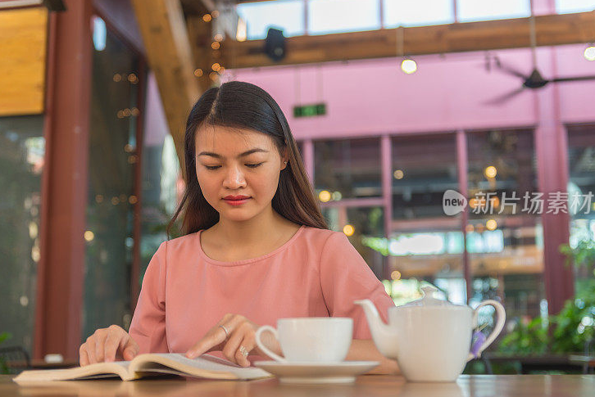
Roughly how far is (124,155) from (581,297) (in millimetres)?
5128

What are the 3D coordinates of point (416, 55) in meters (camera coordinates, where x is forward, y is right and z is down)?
(7.46, 1.22, -1.46)

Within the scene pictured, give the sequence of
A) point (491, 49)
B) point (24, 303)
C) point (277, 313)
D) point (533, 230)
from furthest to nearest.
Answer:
point (533, 230) → point (491, 49) → point (24, 303) → point (277, 313)

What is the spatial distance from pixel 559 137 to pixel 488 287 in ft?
6.50

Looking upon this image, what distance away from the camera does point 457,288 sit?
29.2 ft

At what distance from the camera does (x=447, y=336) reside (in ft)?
3.29

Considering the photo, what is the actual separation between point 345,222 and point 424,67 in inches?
85.9

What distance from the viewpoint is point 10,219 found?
6.12 m

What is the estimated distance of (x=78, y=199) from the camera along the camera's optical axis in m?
6.26

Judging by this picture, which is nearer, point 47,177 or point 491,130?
point 47,177

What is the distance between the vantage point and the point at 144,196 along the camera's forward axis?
767 centimetres

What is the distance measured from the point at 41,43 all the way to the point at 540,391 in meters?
6.23

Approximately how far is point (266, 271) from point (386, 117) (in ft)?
25.0

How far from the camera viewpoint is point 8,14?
21.0ft

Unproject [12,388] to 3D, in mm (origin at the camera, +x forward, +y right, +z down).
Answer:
(1078, -421, 281)

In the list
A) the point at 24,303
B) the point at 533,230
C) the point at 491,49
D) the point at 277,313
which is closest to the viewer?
the point at 277,313

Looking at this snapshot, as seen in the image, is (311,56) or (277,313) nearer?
(277,313)

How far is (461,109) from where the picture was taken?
898cm

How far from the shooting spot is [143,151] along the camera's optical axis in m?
7.70

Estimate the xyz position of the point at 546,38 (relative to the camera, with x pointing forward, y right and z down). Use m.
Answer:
(7.19, 2.45, -1.57)

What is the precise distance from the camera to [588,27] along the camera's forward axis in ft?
23.5

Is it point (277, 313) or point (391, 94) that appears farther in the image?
point (391, 94)

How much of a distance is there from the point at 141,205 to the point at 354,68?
3398 mm
